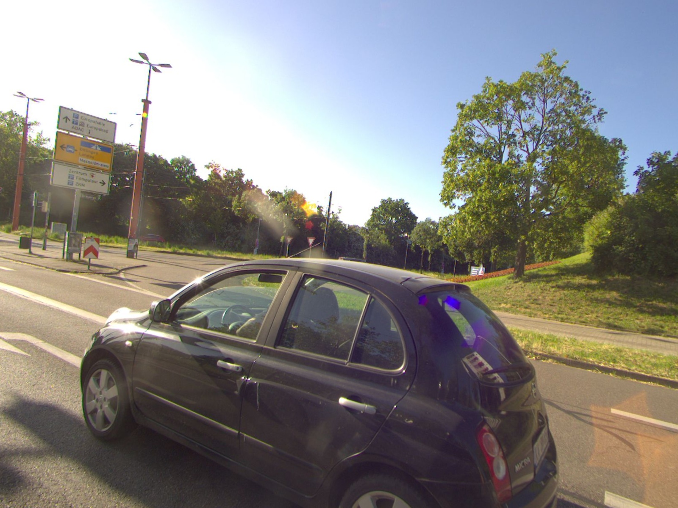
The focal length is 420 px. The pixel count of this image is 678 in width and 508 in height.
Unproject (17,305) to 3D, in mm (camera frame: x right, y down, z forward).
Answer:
(-6039, 940, 8241)

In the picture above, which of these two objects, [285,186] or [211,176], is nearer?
[285,186]

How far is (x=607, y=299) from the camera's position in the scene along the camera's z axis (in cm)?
1705

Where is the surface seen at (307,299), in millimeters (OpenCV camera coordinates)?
(-189, 274, 2579)

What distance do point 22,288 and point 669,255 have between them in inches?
908

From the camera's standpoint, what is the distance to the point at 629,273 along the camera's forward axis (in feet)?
62.1

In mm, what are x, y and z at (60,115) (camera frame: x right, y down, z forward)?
(-11678, -5591, 18503)

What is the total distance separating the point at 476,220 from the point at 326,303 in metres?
17.6

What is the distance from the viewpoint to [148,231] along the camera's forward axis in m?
69.3

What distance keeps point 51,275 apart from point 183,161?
6347 cm

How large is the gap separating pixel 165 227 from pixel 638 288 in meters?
66.0

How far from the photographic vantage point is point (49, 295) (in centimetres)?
976

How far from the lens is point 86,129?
1919 centimetres

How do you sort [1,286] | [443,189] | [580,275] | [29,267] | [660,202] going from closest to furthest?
[1,286] → [29,267] → [660,202] → [580,275] → [443,189]

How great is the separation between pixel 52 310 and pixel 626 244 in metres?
21.9

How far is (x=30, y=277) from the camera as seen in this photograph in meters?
12.8

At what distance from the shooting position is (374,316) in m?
3.04

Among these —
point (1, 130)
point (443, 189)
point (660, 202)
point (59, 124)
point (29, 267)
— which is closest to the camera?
point (29, 267)

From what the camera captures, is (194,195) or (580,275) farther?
(194,195)

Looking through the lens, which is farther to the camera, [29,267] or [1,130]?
[1,130]

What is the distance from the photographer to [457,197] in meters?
24.2

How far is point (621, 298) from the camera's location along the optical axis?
16.8 m

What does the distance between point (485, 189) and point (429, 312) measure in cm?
1775
